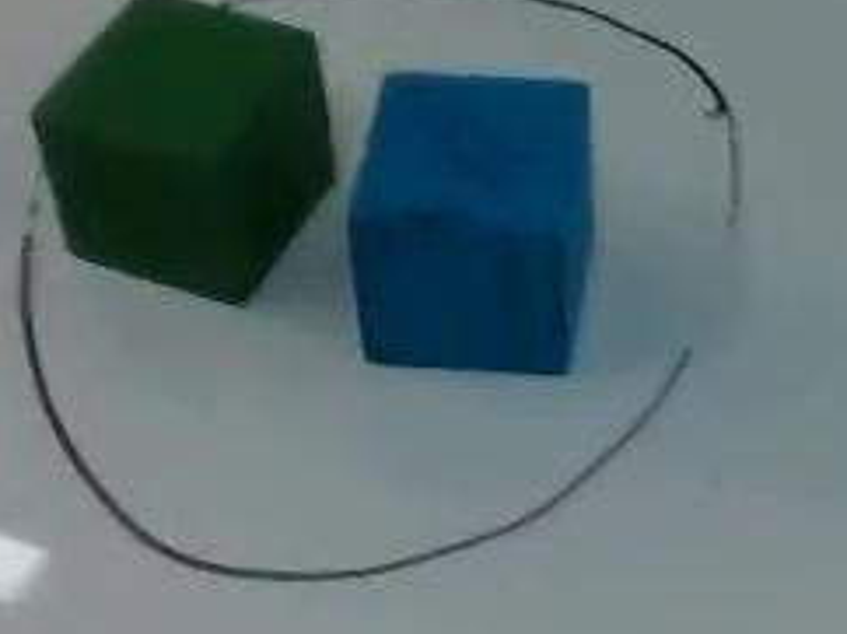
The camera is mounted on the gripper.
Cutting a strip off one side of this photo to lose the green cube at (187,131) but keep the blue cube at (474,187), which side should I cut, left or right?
Left
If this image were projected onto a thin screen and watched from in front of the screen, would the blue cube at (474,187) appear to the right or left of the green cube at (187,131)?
Right
